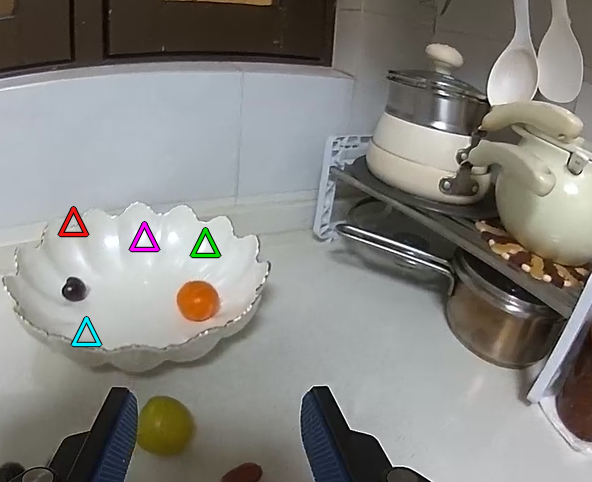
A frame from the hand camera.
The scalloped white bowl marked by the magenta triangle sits 53.5 centimeters from the camera.
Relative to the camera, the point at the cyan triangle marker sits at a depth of 40.3 centimeters.
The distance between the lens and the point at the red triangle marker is 52.1 centimeters.
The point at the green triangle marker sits 53.2 centimeters from the camera.
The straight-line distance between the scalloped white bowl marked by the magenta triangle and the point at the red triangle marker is 10.4 centimeters.
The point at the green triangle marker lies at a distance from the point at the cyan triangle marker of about 19.0 centimeters.
